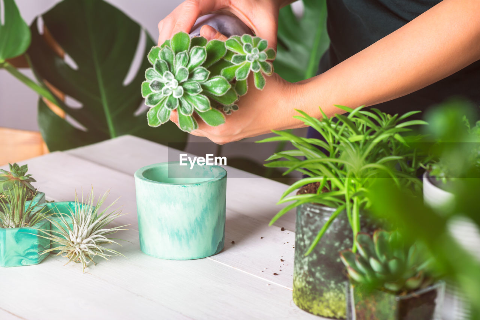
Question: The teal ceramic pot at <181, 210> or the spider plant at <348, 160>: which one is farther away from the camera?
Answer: The teal ceramic pot is the farther one.

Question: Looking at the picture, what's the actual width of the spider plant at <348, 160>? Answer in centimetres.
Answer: Roughly 16 centimeters.

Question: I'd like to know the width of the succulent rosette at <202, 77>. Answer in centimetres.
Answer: Somewhere near 14 centimeters.

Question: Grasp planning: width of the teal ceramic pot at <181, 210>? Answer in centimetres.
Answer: I'd say 10 centimeters.

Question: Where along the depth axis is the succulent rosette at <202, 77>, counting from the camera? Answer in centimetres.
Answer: About 68 centimeters from the camera.

